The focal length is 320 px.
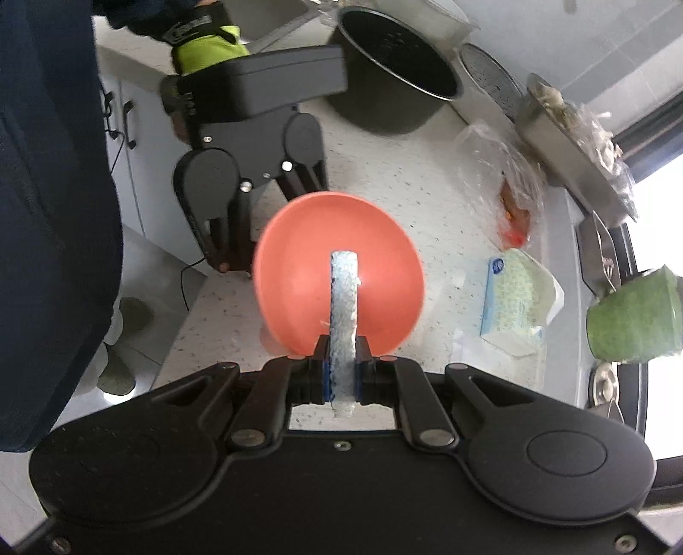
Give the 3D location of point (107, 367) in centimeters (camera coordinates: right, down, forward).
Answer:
(-71.7, 28.1, 73.6)

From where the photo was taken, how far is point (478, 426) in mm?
61

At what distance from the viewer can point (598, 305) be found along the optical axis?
33.1 centimetres

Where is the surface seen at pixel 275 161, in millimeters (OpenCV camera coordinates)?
(-50, -82, 217)

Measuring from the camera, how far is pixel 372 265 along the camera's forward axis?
280 mm

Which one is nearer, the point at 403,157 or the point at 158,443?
the point at 158,443

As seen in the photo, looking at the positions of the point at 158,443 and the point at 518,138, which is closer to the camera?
the point at 158,443

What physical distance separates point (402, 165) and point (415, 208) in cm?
6.7

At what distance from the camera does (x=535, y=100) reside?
1.316ft

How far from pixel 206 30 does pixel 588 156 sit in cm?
54.9

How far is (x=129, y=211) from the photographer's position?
0.75m

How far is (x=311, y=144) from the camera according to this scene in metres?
0.23

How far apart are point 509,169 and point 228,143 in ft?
1.47

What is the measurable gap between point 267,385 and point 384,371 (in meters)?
0.04

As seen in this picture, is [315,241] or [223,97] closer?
[223,97]

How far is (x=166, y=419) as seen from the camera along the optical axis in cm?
5.5

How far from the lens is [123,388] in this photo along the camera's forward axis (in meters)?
0.77
